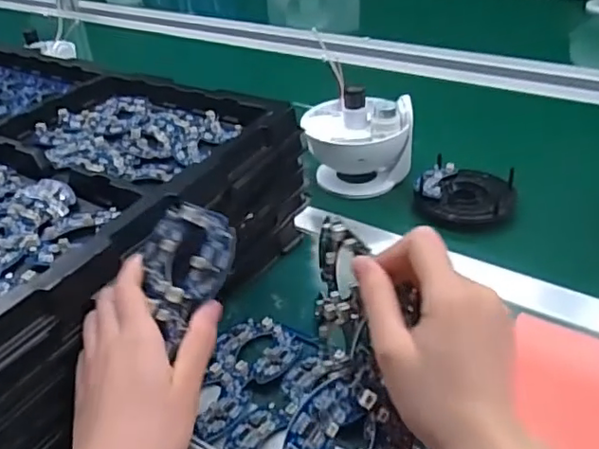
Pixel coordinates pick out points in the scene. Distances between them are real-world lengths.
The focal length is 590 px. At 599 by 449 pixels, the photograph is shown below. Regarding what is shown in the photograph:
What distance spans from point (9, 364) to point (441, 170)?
18.47 inches

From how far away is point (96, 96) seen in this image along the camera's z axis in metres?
0.638

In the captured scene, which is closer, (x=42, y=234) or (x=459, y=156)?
(x=42, y=234)

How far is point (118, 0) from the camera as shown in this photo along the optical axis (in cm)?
186.6

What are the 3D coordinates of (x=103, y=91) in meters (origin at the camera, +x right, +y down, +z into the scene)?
(-0.218, -0.148, 0.647)

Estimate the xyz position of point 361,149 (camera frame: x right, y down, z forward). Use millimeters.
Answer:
(65, -80, 629)

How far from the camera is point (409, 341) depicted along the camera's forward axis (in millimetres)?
309

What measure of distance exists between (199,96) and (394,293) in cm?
35.3

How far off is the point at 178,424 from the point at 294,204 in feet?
0.982

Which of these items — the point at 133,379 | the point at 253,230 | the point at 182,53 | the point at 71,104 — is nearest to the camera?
the point at 133,379

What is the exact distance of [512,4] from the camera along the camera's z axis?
139.1 centimetres

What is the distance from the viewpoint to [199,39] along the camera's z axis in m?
1.373

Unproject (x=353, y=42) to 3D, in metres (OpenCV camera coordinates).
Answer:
(0.105, -0.353, 1.143)

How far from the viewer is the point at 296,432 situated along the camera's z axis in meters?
0.324

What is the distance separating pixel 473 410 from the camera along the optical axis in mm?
296

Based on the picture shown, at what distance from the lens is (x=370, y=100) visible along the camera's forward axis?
673 millimetres

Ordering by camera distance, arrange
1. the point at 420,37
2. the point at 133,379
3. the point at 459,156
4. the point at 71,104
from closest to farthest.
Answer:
1. the point at 133,379
2. the point at 71,104
3. the point at 459,156
4. the point at 420,37

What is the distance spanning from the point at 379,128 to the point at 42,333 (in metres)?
0.402

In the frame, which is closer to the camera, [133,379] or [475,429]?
[475,429]

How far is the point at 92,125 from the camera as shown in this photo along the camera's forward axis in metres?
0.586

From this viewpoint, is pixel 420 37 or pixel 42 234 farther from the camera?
pixel 420 37

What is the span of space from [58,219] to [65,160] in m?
0.091

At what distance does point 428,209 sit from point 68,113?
1.277 ft
